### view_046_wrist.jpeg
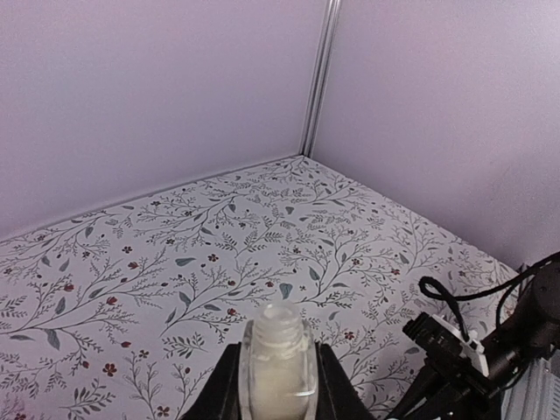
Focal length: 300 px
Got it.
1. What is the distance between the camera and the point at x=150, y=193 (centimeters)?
I'd estimate 58.9 cm.
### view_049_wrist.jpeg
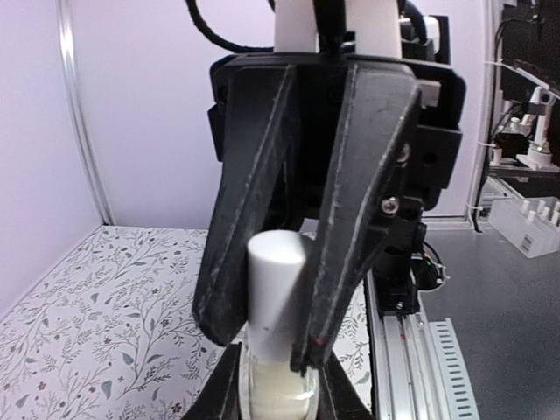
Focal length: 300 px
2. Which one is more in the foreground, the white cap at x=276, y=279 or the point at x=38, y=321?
That would be the white cap at x=276, y=279.
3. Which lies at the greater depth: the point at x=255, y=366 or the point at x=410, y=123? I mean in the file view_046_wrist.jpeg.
The point at x=410, y=123 is deeper.
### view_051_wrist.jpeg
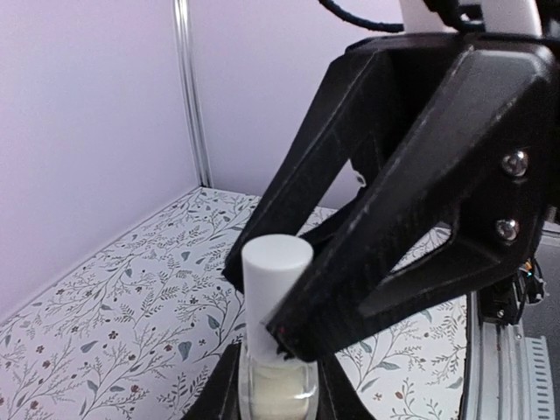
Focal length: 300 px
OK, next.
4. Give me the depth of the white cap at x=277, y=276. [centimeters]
I'd estimate 5.8 cm.
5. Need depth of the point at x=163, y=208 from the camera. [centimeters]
Roughly 74.5 cm.
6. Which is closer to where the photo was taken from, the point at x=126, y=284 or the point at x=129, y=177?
Should be the point at x=126, y=284.
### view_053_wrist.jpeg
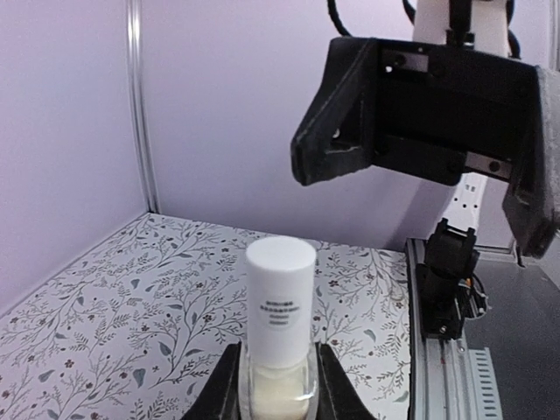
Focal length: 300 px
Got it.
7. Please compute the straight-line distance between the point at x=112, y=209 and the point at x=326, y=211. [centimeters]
roughly 56.3 cm
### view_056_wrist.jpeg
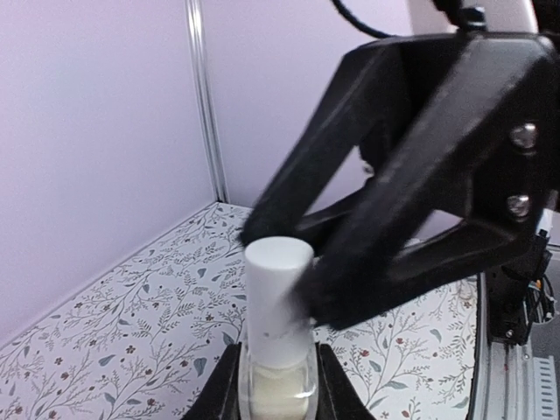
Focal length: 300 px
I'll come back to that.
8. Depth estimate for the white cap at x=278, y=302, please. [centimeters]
The white cap at x=278, y=302 sits about 6.2 cm away.
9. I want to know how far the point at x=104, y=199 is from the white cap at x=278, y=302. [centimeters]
Approximately 65.8 cm.
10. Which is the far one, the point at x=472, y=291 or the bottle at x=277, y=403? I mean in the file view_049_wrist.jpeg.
That's the point at x=472, y=291.
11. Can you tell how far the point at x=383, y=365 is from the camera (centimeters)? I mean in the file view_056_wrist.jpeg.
Somewhere near 34.4 cm.
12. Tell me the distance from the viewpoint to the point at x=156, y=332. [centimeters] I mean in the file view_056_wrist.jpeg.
43.4 cm or so.
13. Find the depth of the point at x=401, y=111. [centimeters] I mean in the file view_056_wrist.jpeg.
Somewhere near 8.9 cm.
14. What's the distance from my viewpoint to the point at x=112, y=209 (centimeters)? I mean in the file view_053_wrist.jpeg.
Roughly 72.4 cm.
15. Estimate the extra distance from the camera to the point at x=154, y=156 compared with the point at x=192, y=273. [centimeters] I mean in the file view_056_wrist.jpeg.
The point at x=154, y=156 sits 12.7 cm further back.
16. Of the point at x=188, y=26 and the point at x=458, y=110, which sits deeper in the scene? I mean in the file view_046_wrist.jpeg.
The point at x=458, y=110 lies farther out.
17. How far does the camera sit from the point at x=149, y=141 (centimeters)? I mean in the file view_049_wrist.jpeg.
Maybe 69.5 cm.
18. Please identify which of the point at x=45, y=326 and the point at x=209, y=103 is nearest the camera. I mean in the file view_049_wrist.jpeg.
That would be the point at x=45, y=326.
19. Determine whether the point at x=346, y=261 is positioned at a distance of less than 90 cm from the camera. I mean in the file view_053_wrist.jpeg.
Yep.
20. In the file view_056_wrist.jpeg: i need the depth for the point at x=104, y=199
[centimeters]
59.3 cm, roughly.
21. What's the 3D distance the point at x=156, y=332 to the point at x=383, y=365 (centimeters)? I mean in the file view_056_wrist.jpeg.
I'd say 35.3 cm.
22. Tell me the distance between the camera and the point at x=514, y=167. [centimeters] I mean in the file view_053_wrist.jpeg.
About 10.9 cm from the camera.
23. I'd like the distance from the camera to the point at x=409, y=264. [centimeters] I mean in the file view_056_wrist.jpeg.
6.8 cm or so.
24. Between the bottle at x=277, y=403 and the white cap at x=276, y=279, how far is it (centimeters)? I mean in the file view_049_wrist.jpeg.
approx 3.4 cm
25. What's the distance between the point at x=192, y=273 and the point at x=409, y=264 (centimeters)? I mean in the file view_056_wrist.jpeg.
Roughly 55.6 cm.
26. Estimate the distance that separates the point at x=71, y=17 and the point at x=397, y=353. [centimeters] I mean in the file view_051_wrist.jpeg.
It comes to 83.0 cm.
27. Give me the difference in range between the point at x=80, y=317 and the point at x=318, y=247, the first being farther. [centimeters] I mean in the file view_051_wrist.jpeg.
Roughly 31.2 cm.
